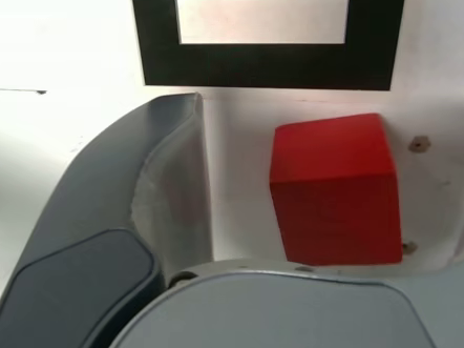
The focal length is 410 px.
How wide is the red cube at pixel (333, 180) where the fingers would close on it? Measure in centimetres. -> 4.0 cm.
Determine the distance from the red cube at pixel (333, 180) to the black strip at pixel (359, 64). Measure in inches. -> 1.8 in.
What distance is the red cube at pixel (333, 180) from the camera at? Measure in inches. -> 5.3 in.
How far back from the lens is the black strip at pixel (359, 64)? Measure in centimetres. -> 15.1 cm.
